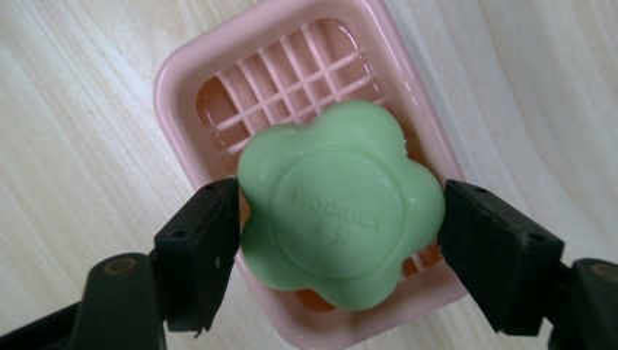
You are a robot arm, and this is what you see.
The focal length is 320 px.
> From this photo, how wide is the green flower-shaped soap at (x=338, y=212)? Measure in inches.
Approximately 2.0in.
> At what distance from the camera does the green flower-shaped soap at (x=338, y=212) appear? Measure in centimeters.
Somewhere near 8.8cm.
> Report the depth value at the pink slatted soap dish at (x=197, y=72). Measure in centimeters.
It's 10.7cm away.
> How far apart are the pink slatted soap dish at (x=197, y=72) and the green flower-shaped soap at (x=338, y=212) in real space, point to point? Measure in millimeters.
Looks like 67mm.
